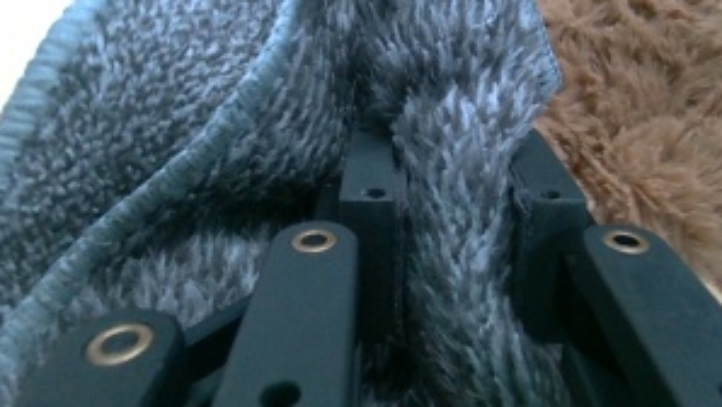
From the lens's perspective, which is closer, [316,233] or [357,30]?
[316,233]

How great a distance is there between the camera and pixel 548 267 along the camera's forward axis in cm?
8.0

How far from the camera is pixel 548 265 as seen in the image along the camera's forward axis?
0.261 ft

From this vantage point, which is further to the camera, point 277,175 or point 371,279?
point 277,175

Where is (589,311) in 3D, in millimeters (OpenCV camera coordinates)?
(31, 14, 69)

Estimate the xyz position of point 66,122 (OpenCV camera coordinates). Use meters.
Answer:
(-0.051, -0.014, 0.095)

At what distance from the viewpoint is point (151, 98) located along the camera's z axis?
0.097 metres

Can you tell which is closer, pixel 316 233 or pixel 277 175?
pixel 316 233

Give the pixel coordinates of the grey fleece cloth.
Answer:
(197, 124)

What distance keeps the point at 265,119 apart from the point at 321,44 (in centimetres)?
1.9

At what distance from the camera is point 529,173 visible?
8.6 centimetres

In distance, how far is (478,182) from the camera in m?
0.086

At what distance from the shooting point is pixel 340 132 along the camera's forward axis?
10.6cm

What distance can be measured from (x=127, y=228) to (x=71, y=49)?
0.033 metres

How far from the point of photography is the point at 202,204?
0.333 feet

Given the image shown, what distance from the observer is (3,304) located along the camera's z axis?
9.5 centimetres

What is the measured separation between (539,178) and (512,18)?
29 mm

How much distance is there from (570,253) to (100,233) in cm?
7.8
